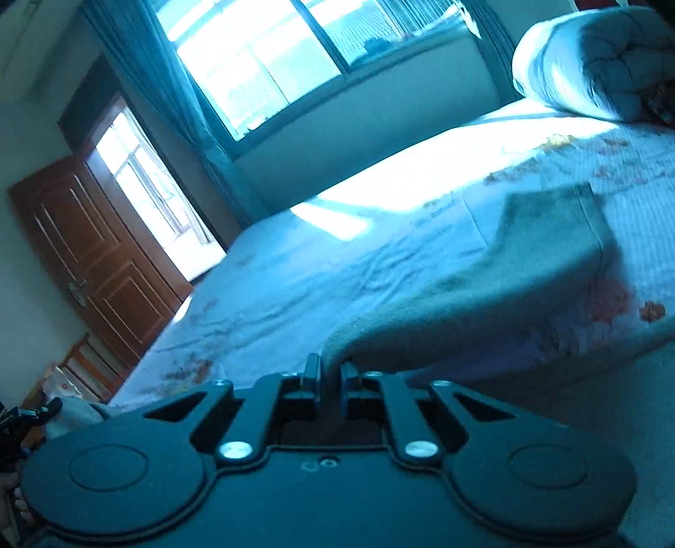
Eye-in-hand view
what's the gap in depth from the surface at x=415, y=176 to the surface at x=295, y=153
Answer in centimeters.
91.8
Figure out the depth difference between the surface at x=109, y=184 and the closer surface at x=247, y=314
Answer in centimeters.
146.9
Looking at this photo, what's the depth of the surface at x=296, y=238 in centimeters?
93.9
Order the bed at x=317, y=269 and the surface at x=207, y=124 by distance to the camera: which is closest?
bed at x=317, y=269
In this picture, how far from the camera is the surface at x=564, y=171 in centimeters?
40.2
